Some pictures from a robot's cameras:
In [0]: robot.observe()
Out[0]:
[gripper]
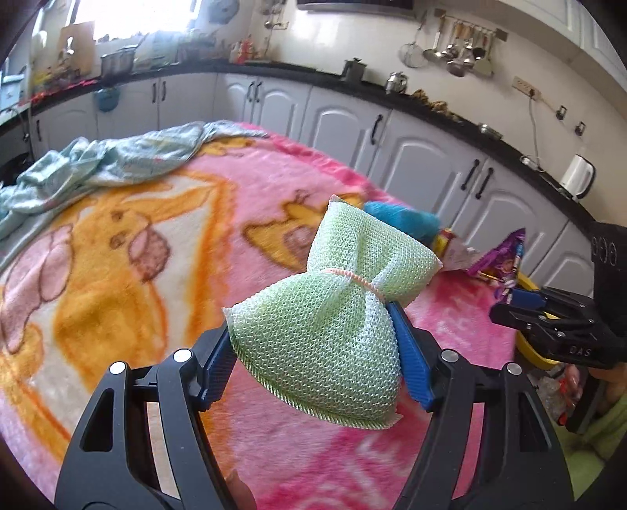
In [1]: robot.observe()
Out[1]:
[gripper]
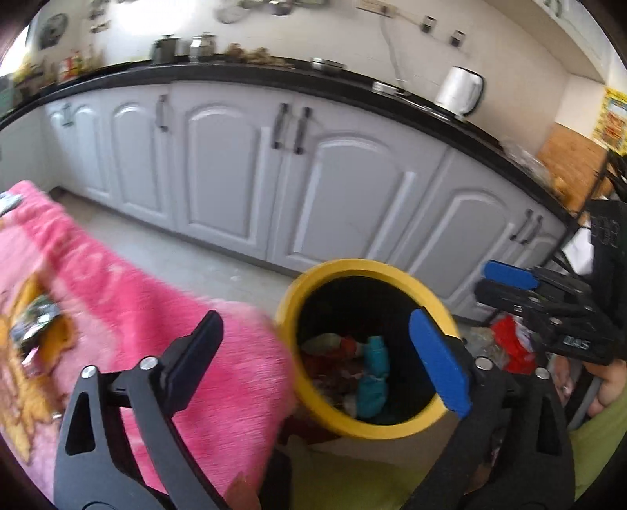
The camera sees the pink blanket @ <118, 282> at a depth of 190 mm.
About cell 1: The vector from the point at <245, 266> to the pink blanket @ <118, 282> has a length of 771 mm.
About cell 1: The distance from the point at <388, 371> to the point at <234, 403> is 356 mm.
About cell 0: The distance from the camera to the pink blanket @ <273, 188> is 353 mm.
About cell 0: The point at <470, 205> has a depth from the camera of 729 mm.
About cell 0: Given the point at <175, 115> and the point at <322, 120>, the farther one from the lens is the point at <175, 115>.
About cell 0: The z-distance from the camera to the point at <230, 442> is 111 mm.
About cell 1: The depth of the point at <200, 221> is 817 mm.
